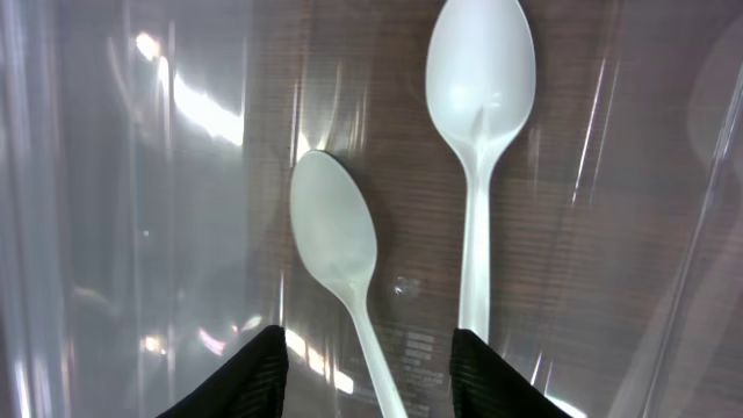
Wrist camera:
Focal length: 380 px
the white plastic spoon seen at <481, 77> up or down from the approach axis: up
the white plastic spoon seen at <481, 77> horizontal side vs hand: right
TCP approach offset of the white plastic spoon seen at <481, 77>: 71 millimetres
